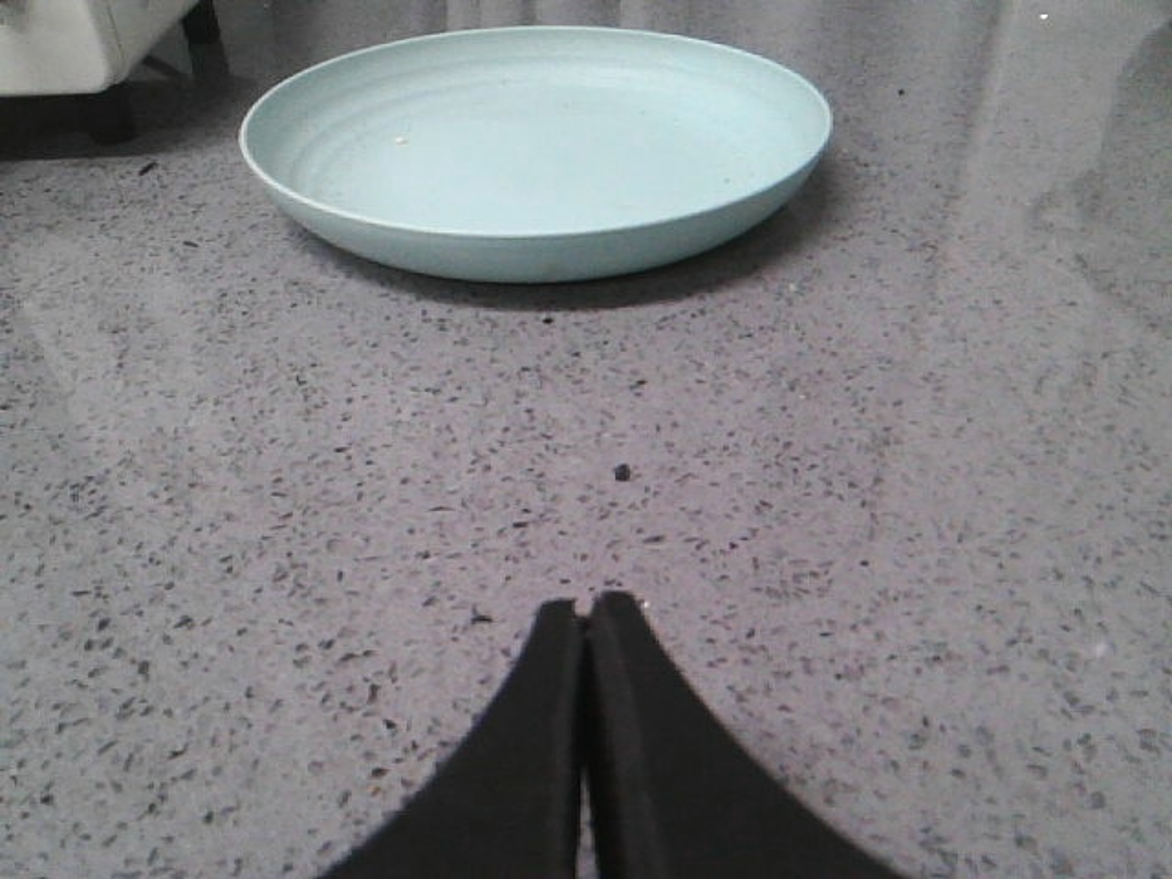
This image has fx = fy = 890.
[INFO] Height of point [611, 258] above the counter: 1.6 centimetres
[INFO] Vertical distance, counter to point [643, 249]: 1.8 centimetres
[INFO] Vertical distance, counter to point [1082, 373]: 0.0 centimetres
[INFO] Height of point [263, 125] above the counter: 2.3 centimetres
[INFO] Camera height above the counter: 13.2 centimetres
